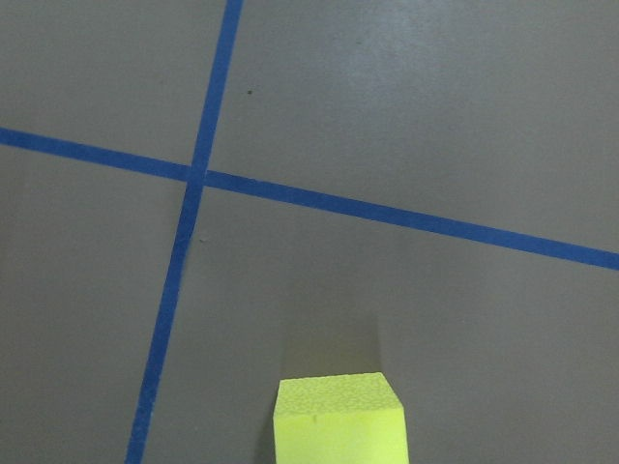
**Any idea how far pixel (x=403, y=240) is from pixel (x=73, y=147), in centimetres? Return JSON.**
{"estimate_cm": 20.5}

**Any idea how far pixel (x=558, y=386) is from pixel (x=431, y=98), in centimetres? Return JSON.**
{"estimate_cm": 18.9}

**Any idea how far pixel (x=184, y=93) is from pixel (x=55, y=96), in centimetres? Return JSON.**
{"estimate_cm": 7.7}

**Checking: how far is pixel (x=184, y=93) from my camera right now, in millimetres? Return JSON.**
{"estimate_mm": 268}

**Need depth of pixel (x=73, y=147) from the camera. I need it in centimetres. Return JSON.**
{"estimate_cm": 26.6}

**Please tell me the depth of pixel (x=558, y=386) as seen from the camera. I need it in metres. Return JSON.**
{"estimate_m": 0.267}

